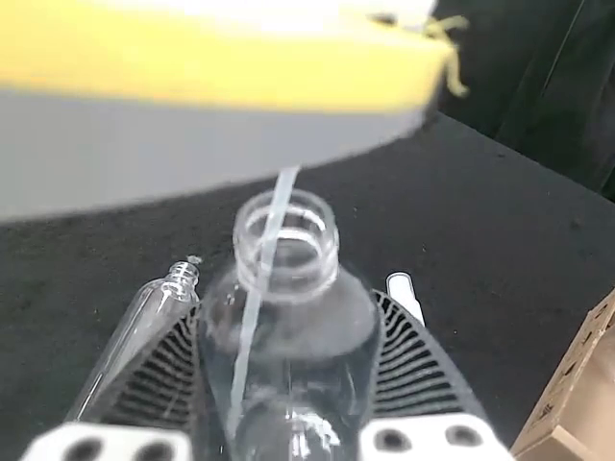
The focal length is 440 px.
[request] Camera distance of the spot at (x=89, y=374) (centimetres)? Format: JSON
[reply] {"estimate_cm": 25}
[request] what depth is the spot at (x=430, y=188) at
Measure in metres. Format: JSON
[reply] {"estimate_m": 0.38}
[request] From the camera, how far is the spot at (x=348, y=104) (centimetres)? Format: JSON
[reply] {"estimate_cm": 10}
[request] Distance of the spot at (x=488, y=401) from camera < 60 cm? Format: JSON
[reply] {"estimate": true}
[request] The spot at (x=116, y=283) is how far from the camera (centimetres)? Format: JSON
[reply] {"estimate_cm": 30}
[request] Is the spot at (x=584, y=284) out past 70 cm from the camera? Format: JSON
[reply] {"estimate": false}
